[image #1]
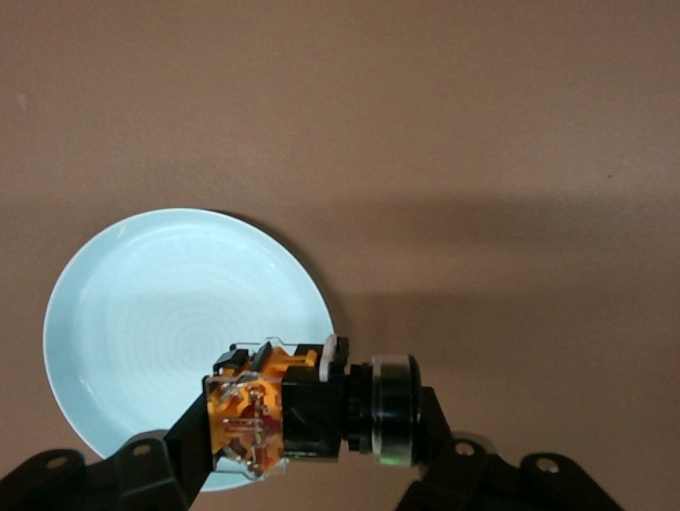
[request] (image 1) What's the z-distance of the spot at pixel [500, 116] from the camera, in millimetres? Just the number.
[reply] 253
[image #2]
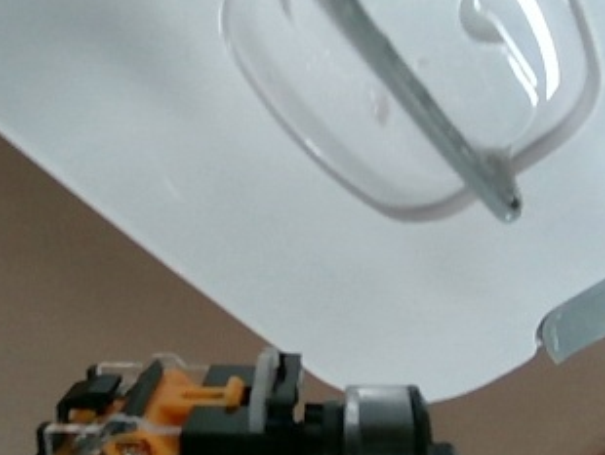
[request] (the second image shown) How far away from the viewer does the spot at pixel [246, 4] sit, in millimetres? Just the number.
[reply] 225
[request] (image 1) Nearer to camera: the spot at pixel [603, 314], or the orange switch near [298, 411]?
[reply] orange switch near [298, 411]
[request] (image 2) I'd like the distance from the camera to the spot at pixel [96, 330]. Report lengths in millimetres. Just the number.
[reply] 496
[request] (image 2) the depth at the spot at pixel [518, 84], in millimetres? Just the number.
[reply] 251
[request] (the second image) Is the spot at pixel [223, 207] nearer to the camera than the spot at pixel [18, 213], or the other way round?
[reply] spot at pixel [223, 207]
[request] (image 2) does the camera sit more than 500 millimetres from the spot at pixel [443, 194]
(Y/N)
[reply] N
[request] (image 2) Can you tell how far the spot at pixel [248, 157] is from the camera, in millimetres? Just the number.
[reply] 255
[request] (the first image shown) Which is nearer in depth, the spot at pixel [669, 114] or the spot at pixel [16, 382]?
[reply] spot at pixel [669, 114]
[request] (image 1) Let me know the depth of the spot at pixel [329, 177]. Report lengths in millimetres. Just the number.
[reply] 262
